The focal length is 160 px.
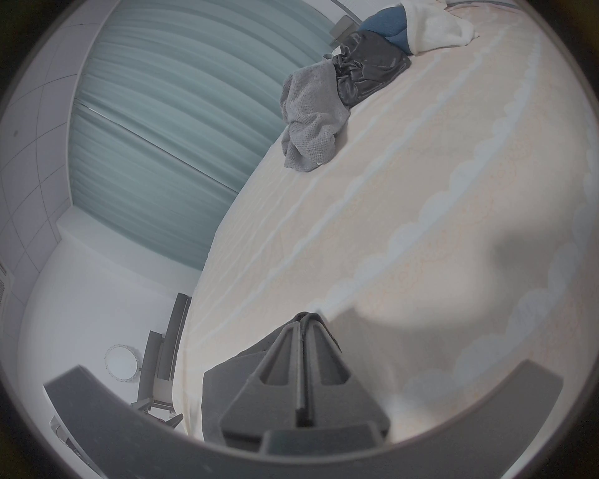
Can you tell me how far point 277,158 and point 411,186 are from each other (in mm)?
539

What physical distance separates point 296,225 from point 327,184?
64 mm

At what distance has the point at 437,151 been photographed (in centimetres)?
8.7

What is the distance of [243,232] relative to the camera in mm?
435

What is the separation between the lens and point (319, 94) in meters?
0.206

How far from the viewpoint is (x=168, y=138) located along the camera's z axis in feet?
3.388

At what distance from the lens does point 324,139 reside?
189mm

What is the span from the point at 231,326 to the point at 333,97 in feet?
1.402

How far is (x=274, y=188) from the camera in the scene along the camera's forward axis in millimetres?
372

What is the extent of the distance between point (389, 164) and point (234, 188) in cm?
158.5

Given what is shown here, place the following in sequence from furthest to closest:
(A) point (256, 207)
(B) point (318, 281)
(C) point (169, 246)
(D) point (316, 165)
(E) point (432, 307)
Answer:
(C) point (169, 246), (A) point (256, 207), (D) point (316, 165), (B) point (318, 281), (E) point (432, 307)

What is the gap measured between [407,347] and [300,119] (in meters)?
0.269

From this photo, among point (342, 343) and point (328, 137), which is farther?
point (328, 137)

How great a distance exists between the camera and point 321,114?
7.47 inches

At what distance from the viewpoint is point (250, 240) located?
346 mm

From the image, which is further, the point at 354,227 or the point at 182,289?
the point at 182,289

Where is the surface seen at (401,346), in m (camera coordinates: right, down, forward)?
(0.052, 0.055, 0.065)

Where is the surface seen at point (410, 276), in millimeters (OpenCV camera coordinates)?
(62, 21, 78)

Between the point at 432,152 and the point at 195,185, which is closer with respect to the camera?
the point at 432,152

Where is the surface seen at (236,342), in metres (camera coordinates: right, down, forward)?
(-0.090, 0.147, 0.198)

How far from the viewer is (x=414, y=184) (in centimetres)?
9.6

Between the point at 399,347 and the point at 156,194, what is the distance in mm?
2142

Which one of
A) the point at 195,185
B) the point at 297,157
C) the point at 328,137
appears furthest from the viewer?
the point at 195,185
